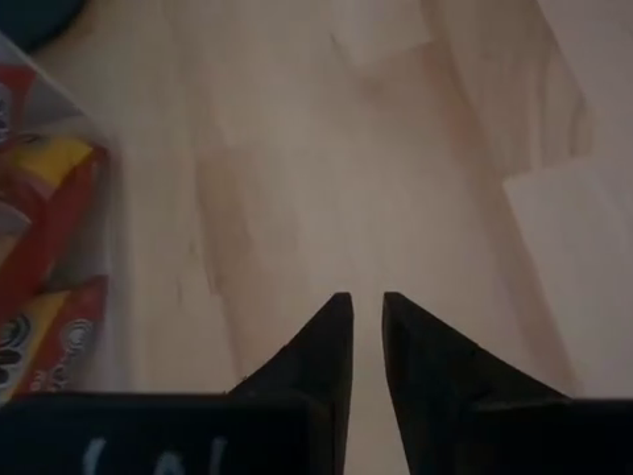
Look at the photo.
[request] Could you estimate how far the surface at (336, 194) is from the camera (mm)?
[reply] 207 mm.
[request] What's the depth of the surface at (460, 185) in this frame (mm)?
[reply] 195 mm.
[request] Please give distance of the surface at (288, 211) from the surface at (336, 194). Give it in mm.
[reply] 25 mm.
